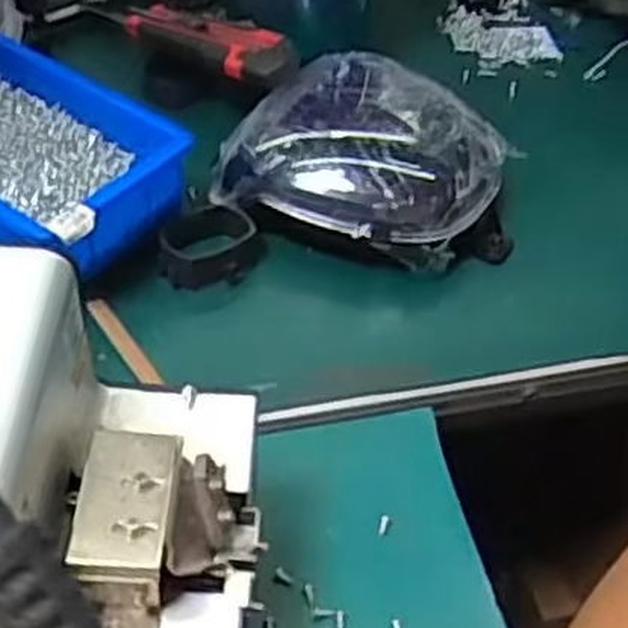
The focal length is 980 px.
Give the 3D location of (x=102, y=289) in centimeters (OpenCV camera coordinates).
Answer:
(-10.4, -1.2, 48.2)

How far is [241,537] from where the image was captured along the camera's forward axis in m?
0.31

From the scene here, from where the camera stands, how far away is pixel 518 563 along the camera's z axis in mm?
900

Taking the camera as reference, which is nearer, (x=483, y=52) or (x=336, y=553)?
(x=336, y=553)

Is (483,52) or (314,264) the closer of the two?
(314,264)

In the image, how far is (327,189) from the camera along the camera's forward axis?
504mm

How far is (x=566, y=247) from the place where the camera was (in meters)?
0.54

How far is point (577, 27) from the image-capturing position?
2.225 ft

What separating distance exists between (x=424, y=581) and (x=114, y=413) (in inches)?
5.53

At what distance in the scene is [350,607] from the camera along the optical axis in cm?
37.5

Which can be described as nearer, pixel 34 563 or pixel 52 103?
pixel 34 563

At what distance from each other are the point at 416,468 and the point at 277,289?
12.5 cm

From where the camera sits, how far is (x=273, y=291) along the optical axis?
1.619 ft

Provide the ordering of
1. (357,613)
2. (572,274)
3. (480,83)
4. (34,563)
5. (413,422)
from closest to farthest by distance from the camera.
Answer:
(34,563) → (357,613) → (413,422) → (572,274) → (480,83)

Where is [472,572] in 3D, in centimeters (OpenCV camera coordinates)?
(6.2, 10.1, 38.7)

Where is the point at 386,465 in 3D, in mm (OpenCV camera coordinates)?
(31, 64, 418)

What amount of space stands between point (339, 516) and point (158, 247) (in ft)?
0.55

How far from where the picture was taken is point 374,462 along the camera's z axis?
1.374ft

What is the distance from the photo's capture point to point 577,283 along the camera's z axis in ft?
1.77

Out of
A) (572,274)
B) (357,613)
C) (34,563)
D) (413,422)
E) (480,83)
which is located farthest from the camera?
(480,83)

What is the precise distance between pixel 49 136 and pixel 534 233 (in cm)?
26.3

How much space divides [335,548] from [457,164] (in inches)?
8.28
